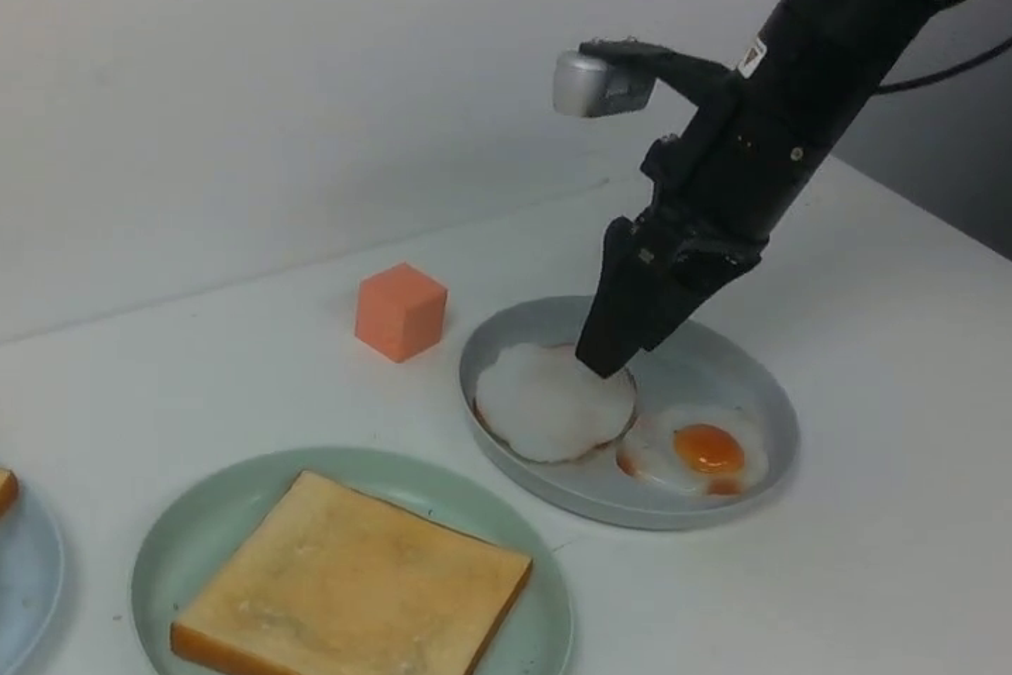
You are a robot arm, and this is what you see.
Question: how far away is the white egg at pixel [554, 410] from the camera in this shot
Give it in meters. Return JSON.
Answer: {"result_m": 0.693}

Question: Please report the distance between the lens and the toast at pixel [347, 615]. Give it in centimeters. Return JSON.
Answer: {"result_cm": 54.4}

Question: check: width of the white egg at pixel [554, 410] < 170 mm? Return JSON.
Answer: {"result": true}

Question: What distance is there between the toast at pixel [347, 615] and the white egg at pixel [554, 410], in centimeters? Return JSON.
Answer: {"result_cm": 20.4}

